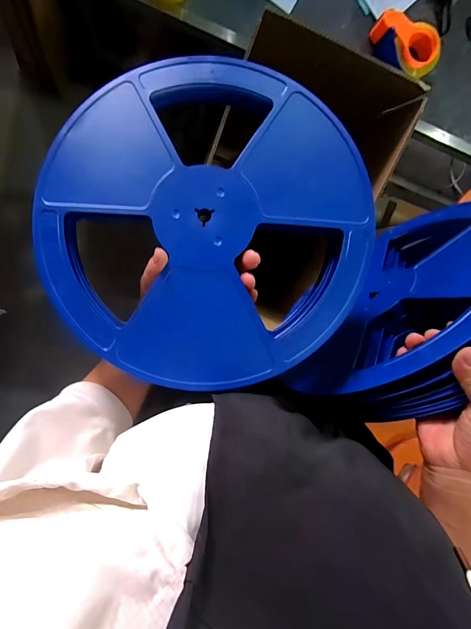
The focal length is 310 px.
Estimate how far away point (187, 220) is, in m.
0.295
